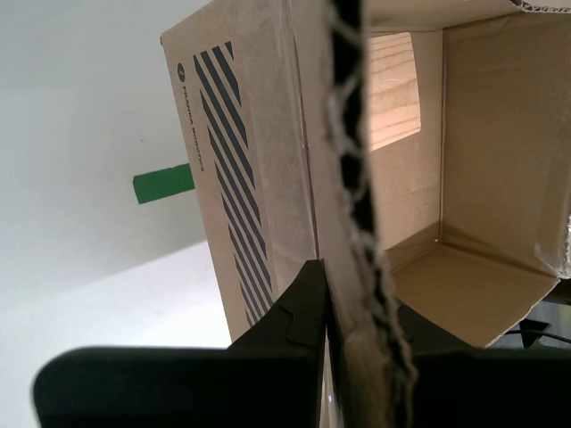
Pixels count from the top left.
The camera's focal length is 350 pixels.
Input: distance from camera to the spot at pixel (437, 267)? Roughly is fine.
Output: 31 cm
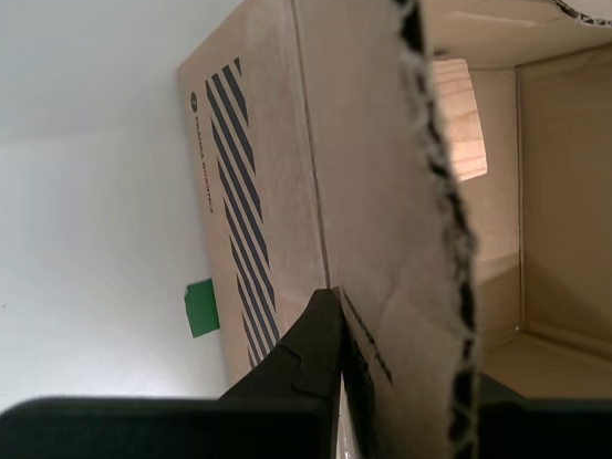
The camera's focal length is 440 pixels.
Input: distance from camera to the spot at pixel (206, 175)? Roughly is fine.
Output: 18 cm
